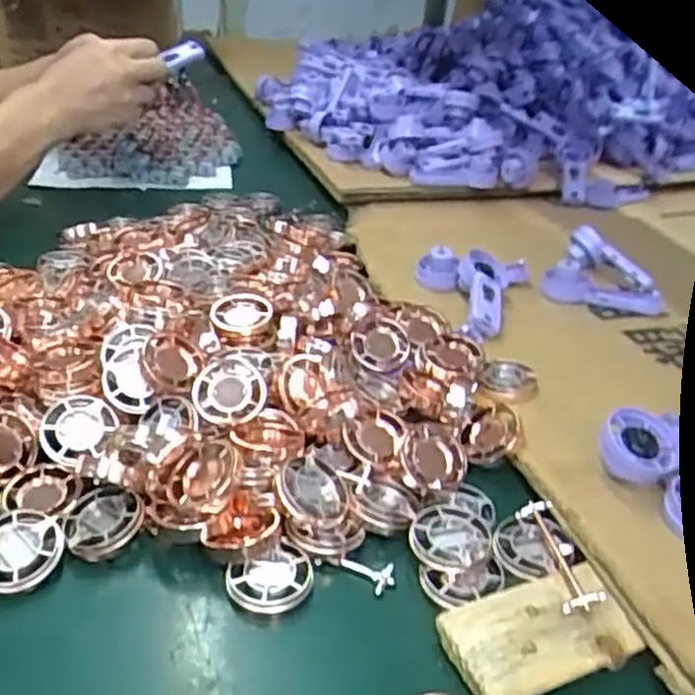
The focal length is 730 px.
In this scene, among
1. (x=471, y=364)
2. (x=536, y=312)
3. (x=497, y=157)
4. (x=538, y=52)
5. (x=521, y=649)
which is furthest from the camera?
(x=538, y=52)

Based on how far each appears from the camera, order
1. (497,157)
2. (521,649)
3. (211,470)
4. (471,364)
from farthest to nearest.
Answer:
(497,157) → (471,364) → (211,470) → (521,649)

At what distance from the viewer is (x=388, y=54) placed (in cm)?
106.8

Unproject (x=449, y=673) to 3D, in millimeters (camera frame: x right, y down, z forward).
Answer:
(43, 137, 308)

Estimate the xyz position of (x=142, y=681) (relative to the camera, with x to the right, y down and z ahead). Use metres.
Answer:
(-0.083, 0.136, 0.299)

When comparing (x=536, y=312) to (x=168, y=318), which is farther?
(x=536, y=312)

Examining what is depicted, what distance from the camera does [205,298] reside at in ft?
1.649

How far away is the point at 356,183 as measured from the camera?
769mm

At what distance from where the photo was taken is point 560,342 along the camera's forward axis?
21.40 inches

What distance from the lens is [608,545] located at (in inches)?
13.64

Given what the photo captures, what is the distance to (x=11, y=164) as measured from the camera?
640 mm

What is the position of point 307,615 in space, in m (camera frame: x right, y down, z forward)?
(-0.018, 0.123, 0.337)

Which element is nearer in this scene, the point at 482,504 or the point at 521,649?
the point at 521,649

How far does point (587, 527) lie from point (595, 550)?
13mm

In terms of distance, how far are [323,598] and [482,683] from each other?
0.086 meters

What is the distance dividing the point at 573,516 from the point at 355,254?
0.342m

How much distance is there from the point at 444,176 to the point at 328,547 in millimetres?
516

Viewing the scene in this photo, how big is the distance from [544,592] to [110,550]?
20.3 centimetres

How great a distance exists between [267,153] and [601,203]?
0.402 m

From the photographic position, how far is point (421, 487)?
38.7 cm

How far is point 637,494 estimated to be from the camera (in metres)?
0.380

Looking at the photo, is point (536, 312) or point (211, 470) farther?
point (536, 312)

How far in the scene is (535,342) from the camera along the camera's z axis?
0.535 m
